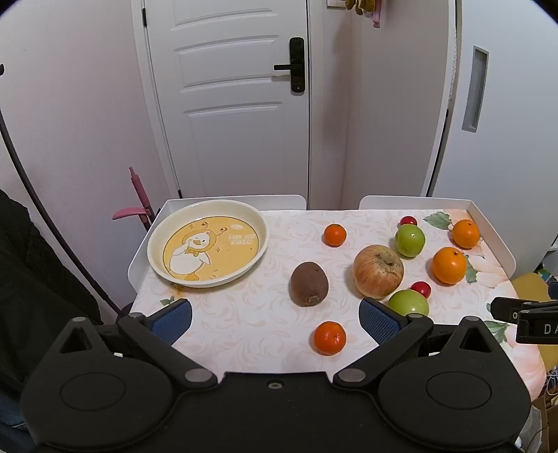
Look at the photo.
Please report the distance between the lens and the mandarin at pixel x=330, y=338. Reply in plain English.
The distance from the camera to the mandarin at pixel x=330, y=338 is 27.3 cm.
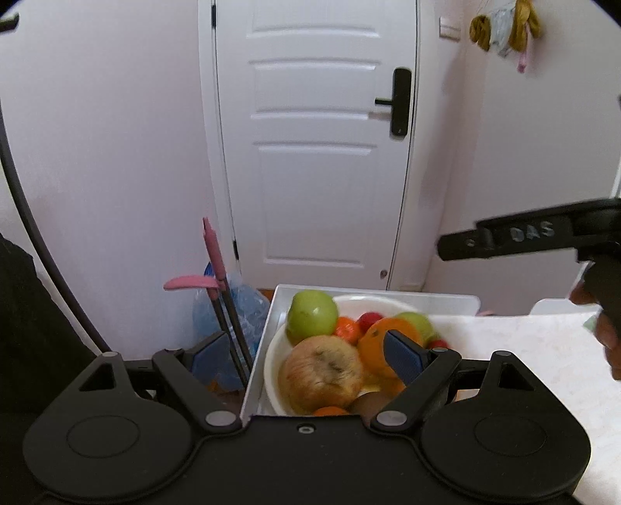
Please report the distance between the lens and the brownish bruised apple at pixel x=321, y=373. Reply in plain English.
The distance from the camera to the brownish bruised apple at pixel x=321, y=373 is 22.1 cm.
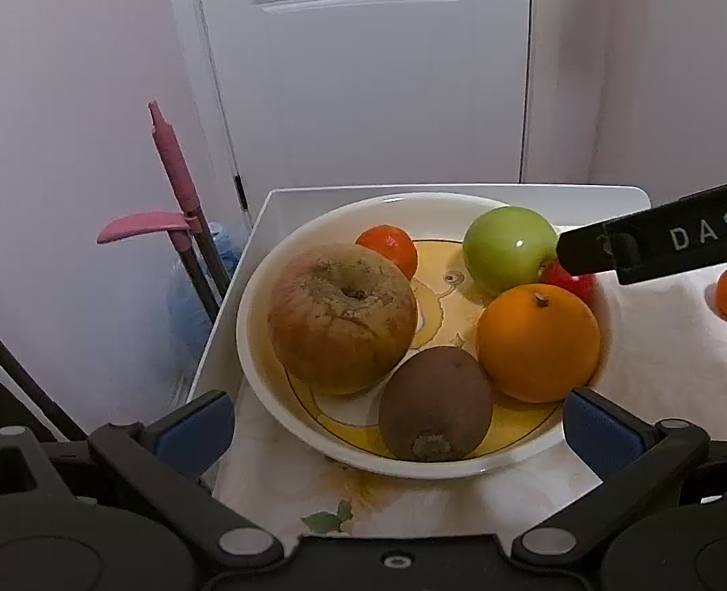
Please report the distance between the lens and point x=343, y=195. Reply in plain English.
The distance from the camera to point x=343, y=195 is 34.3 cm.
